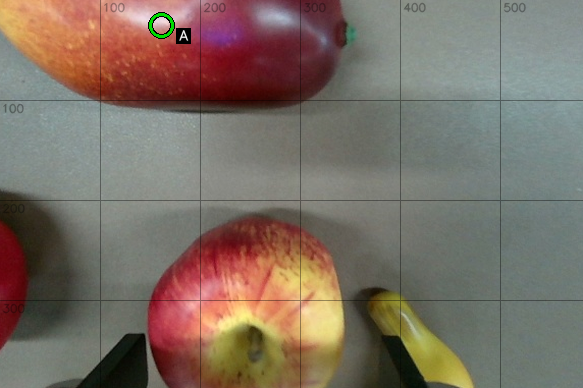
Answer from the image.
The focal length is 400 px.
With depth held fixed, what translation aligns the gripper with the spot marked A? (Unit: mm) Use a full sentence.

The gripper is lined up with the spot marked A once it moves 25 mm left and 118 mm up.

